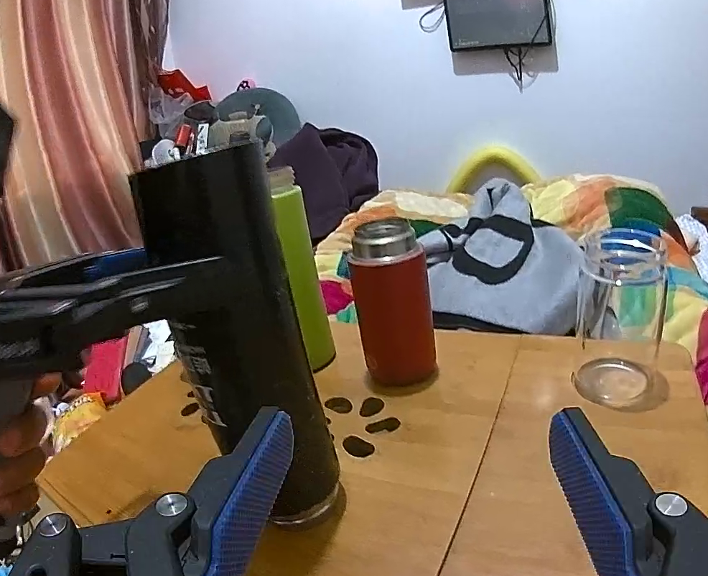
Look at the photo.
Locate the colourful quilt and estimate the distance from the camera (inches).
column 571, row 216, 33.7 inches

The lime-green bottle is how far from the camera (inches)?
14.7 inches.

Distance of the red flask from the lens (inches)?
12.9 inches.

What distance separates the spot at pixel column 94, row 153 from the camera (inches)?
65.1 inches.

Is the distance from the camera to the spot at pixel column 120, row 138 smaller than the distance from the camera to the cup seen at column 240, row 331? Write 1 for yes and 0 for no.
0

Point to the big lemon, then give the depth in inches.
I'd need a view that shows the big lemon, and this one doesn't.

